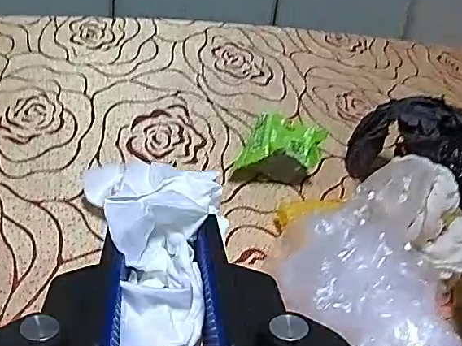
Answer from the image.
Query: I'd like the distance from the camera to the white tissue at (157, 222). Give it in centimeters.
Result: 11.1
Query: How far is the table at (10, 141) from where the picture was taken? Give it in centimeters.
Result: 33.1
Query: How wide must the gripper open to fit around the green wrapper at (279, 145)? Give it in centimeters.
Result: 4.9
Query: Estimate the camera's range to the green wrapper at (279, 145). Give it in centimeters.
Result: 29.9
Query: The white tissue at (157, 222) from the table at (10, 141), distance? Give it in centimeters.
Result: 24.2
